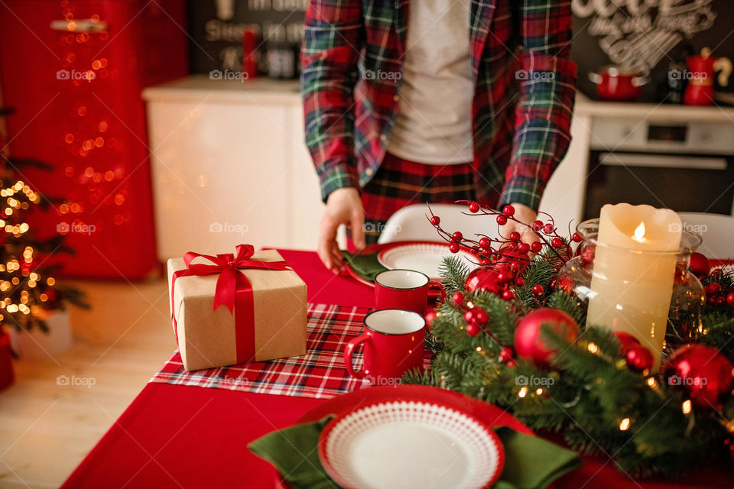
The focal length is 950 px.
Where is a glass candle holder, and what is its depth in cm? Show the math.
Position in the image: (638, 291)
Opposite edges: (571, 259), (701, 323)
Apparent size = sqrt((701 - 571)^2 + (323 - 259)^2) = 145 px
Real size ≈ 18.3 cm
Depth = focal length * real size / apparent size = 950 * 18.3 / 145 = 119.9 cm
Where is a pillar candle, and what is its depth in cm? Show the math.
Position in the image: (635, 273)
Opposite edges: (637, 205), (652, 369)
Apparent size = sqrt((652 - 637)^2 + (369 - 205)^2) = 165 px
Real size ≈ 20.5 cm
Depth = focal length * real size / apparent size = 950 * 20.5 / 165 = 118.0 cm
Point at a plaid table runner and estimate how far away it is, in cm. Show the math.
Position in the image: (290, 370)
Opposite edges: (152, 381), (427, 354)
Apparent size = sqrt((427 - 152)^2 + (381 - 354)^2) = 276 px
Real size ≈ 38.5 cm
Depth = focal length * real size / apparent size = 950 * 38.5 / 276 = 132.5 cm
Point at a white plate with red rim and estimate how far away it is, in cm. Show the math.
Position in the image: (421, 257)
Opposite edges: (377, 254), (476, 259)
Apparent size = sqrt((476 - 377)^2 + (259 - 254)^2) = 99 px
Real size ≈ 18.0 cm
Depth = focal length * real size / apparent size = 950 * 18.0 / 99 = 172.7 cm
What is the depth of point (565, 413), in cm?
113.1
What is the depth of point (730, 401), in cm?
111.9
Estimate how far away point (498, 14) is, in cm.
196.2
